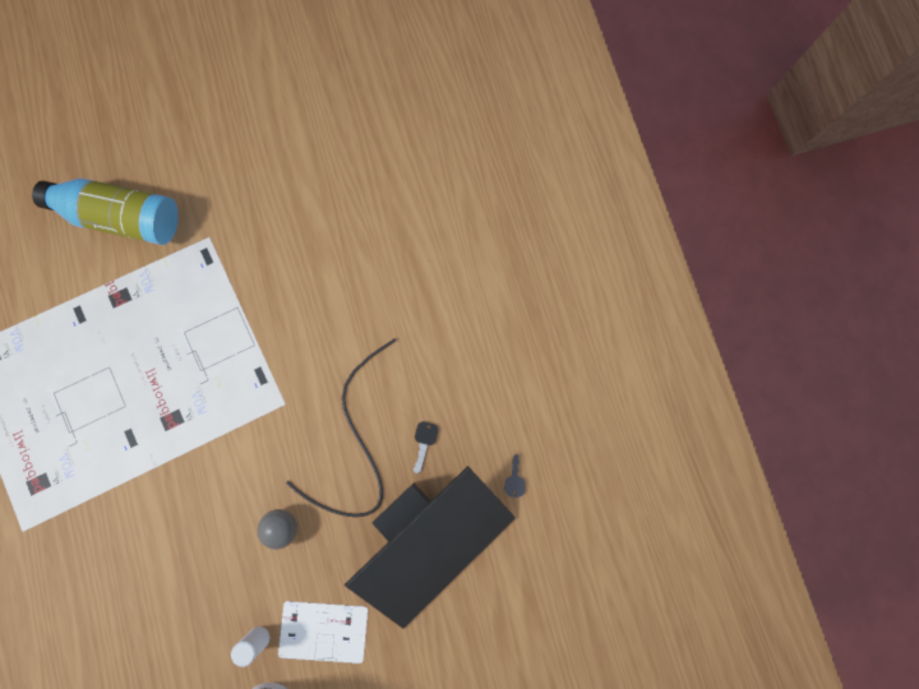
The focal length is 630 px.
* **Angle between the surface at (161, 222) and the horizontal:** 90°
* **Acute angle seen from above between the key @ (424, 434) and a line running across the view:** 75°
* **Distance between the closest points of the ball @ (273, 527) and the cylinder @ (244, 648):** 8 cm
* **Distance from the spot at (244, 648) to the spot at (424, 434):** 26 cm
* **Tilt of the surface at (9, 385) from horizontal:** 0°
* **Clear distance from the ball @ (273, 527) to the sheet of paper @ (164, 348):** 10 cm
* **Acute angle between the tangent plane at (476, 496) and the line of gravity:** 51°
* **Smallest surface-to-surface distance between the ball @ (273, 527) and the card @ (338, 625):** 6 cm
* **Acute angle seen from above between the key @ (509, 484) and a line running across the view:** 86°
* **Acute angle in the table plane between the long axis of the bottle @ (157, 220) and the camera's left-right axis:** 12°
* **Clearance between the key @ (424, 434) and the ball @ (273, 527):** 13 cm
